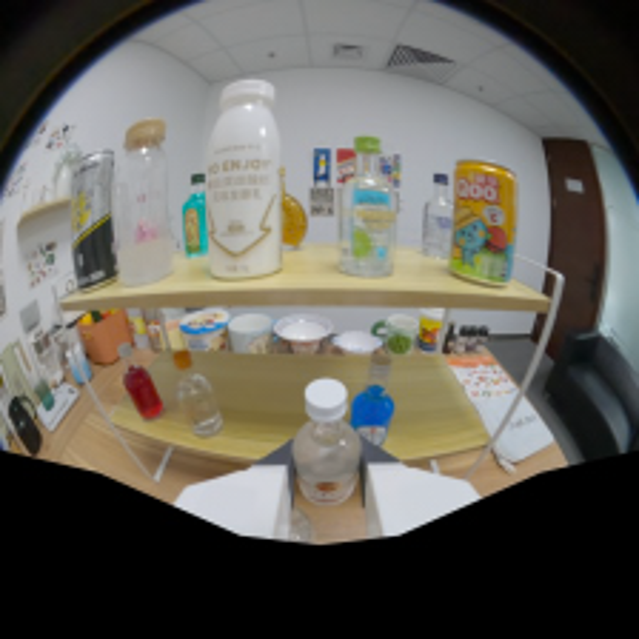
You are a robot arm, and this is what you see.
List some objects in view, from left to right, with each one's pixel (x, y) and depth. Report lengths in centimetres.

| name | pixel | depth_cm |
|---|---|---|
| red bottle | [138, 383] | 21.6 |
| clear bottle with orange cap | [144, 235] | 14.6 |
| blue bottle | [195, 221] | 23.8 |
| clear bottle with orange cap | [195, 392] | 20.8 |
| glass bottle with tan lid | [243, 201] | 13.2 |
| white cup | [249, 332] | 59.5 |
| glass bottle with tan lid | [295, 221] | 24.6 |
| white bowl | [300, 332] | 66.7 |
| white bowl | [352, 340] | 68.0 |
| clear bottle with green cap | [369, 203] | 13.8 |
| blue bottle | [372, 412] | 20.3 |
| white cup | [400, 332] | 62.9 |
| yellow drink can | [483, 192] | 12.4 |

